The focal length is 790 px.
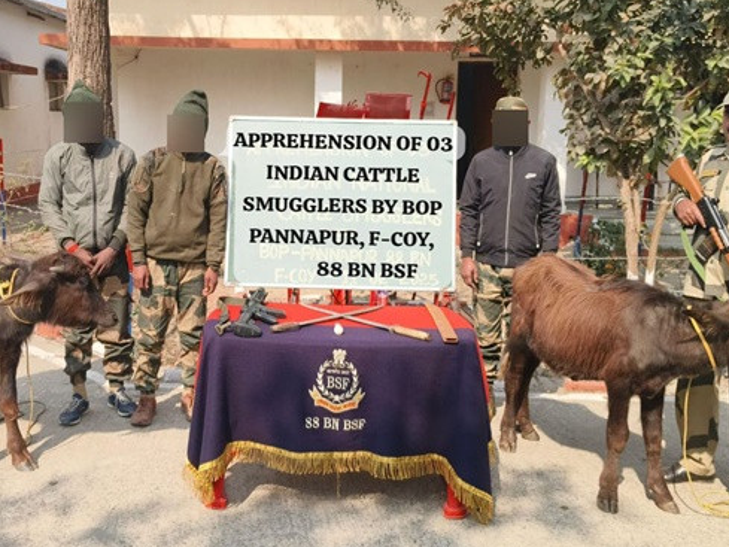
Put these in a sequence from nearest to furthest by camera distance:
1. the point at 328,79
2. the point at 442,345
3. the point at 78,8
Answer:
the point at 442,345 < the point at 78,8 < the point at 328,79

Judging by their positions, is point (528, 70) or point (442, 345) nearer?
point (442, 345)

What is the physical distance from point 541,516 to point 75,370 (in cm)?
306

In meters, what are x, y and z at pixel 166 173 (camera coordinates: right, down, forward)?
(-1.24, -0.62, 4.87)

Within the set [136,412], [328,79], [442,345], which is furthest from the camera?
[328,79]

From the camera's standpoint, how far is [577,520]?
13.3ft

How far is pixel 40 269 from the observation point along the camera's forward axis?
4.38m

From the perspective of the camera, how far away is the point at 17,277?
14.2 feet

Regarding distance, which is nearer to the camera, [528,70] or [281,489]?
[281,489]

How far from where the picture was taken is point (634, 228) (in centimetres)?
738

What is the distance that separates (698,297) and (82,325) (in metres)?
3.47

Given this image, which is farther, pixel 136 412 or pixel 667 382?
pixel 136 412

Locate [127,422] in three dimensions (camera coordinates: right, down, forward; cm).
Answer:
(-157, 98, 513)

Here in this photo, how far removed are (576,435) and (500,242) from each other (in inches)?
53.6

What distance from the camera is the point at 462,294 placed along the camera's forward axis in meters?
8.88

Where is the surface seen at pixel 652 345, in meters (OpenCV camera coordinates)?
(1.43, 0.36, 4.03)

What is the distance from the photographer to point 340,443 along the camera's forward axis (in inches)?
155

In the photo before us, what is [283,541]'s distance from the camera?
3.72 meters

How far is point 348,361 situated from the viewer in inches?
151

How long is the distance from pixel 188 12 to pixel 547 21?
5715mm

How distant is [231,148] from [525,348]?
2.13m

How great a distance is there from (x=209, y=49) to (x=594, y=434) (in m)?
8.84

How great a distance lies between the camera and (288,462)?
3941mm
